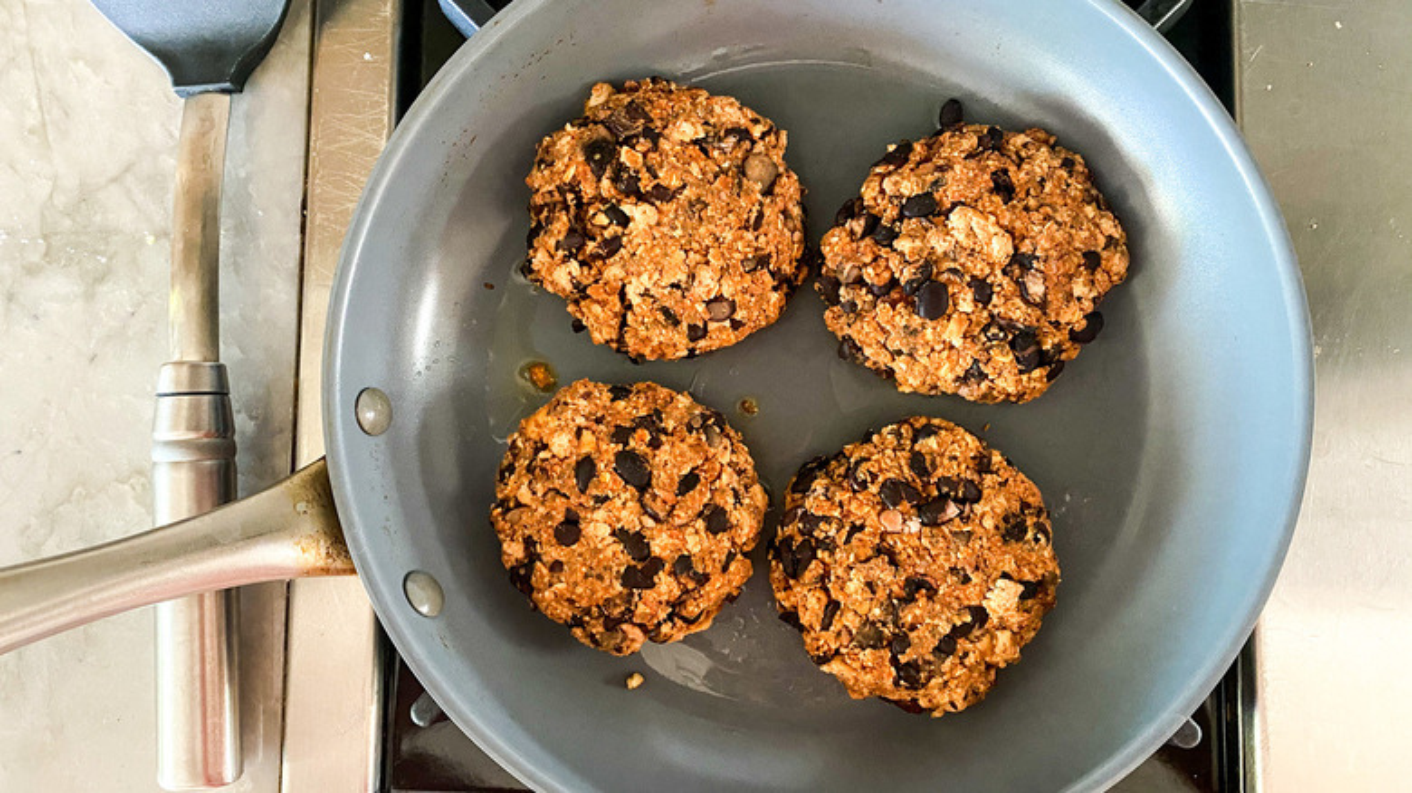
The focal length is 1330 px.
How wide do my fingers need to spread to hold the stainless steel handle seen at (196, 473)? 1.0 inches
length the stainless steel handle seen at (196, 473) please 8.9 inches
